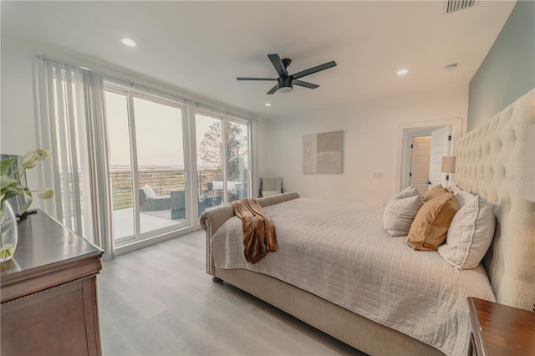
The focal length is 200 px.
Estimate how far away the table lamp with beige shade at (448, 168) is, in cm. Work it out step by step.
Edges: (449, 155), (447, 179)
Real size ~ 33.3 cm
Apparent size = sqrt((449 - 447)**2 + (179 - 155)**2) = 24 px
Depth = focal length * real size / apparent size = 200 * 33.3 / 24 = 277.5 cm
